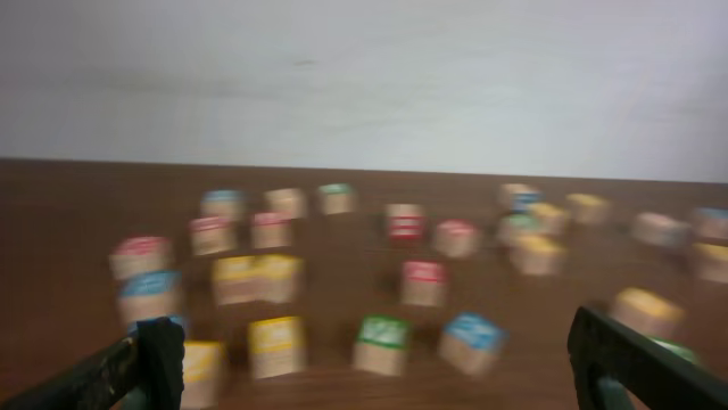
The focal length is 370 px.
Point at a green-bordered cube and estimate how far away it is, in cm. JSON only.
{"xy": [380, 349], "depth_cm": 27.9}
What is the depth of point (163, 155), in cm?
59.9
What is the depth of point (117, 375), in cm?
7.4
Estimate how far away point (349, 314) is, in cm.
34.3
